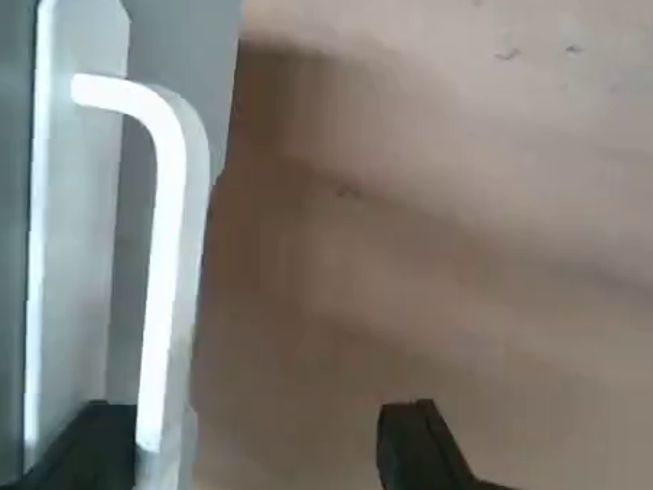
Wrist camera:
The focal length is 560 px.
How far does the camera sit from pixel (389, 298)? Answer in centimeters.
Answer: 38.1cm.
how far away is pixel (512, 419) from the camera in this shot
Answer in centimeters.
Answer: 37.5cm.
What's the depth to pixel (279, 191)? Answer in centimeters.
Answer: 38.6cm.
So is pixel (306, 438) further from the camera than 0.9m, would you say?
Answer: No.
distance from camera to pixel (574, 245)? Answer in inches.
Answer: 13.5in.
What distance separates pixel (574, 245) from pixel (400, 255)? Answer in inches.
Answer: 4.1in.
